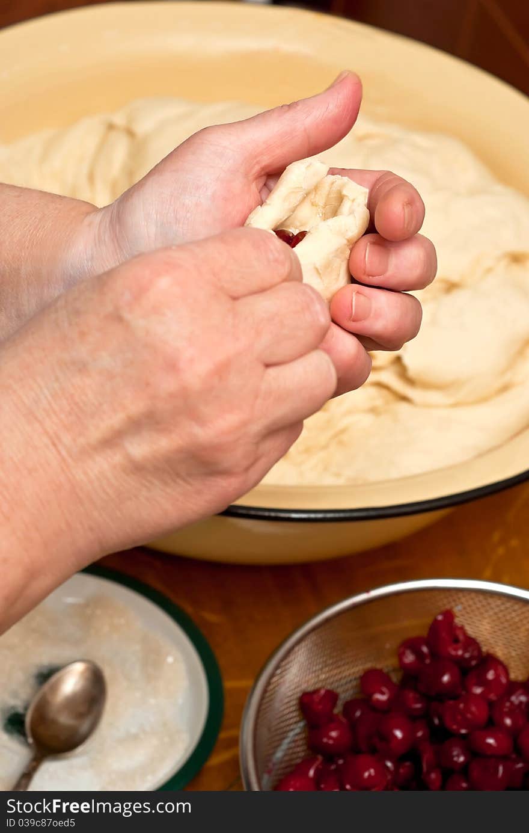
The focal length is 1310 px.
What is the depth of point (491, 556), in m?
0.70
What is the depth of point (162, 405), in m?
0.45
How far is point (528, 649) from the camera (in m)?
0.62
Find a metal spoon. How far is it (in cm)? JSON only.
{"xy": [62, 713], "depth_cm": 60.1}
